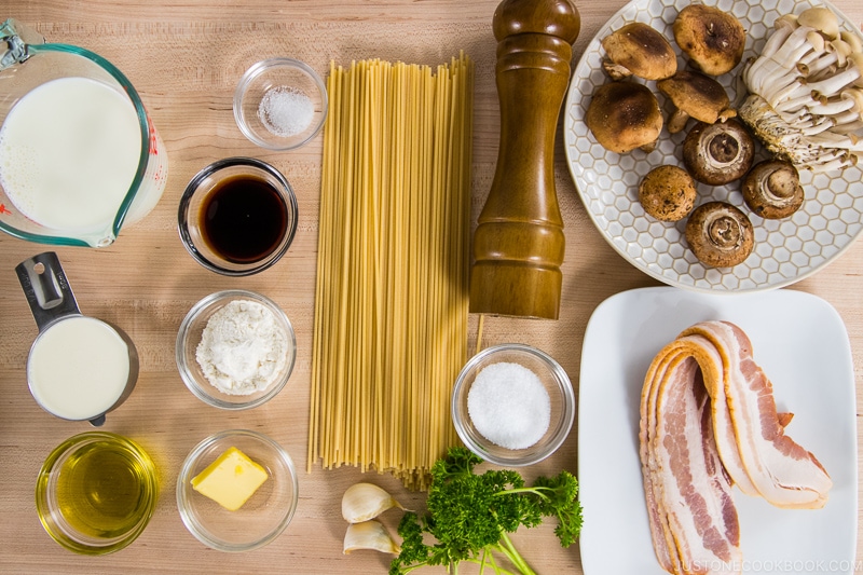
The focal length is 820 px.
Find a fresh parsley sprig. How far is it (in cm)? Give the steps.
Pixel: (482, 516)
Edge pixels: (398, 533), (577, 494)
Span in the image = sqrt((577 - 398)^2 + (533 - 494)^2) = 183 px
Physical span ≈ 10.7 cm
Distance from the camera = focal length * physical span / span in the image = 820 * 10.7 / 183 = 47.9 cm
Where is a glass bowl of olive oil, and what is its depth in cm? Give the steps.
Pixel: (96, 492)
Edge pixels: (54, 539), (139, 446)
Span in the image = sqrt((139 - 54)^2 + (539 - 446)^2) = 126 px
Physical span ≈ 7.8 cm
Distance from the camera = focal length * physical span / span in the image = 820 * 7.8 / 126 = 50.8 cm
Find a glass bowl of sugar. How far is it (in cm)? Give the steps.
Pixel: (512, 405)
Edge pixels: (462, 368), (562, 442)
Span in the image = sqrt((562 - 462)^2 + (442 - 368)^2) = 124 px
Physical span ≈ 7.6 cm
Distance from the camera = focal length * physical span / span in the image = 820 * 7.6 / 124 = 50.3 cm
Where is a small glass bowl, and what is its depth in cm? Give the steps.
Pixel: (551, 386)
Edge pixels: (459, 436), (567, 377)
Span in the image = sqrt((567 - 459)^2 + (436 - 377)^2) = 123 px
Physical span ≈ 7.6 cm
Distance from the camera = focal length * physical span / span in the image = 820 * 7.6 / 123 = 50.7 cm
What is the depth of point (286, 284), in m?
0.517
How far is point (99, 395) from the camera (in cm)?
49.0
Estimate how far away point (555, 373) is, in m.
0.504
